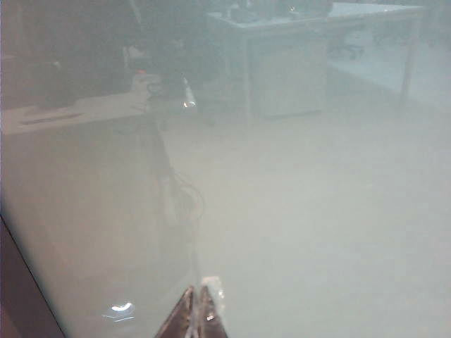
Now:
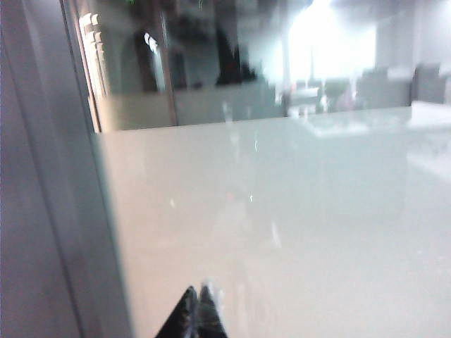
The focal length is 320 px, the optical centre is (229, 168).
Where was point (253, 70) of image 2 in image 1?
out of view
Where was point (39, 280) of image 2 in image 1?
out of view
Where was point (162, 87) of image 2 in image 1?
out of view
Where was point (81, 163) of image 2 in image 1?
out of view
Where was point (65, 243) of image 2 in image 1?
out of view
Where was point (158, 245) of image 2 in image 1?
out of view
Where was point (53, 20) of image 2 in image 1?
out of view
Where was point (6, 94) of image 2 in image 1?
out of view
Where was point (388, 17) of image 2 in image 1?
out of view
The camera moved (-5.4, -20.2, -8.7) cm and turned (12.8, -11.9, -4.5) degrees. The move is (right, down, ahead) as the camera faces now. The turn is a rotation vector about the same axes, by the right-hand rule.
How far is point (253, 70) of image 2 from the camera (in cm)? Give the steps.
In image 1: out of view, so can't triangulate
Depth ≈ 36.2 cm
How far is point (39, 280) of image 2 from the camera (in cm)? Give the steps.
In image 1: out of view, so can't triangulate
Depth ≈ 38.7 cm
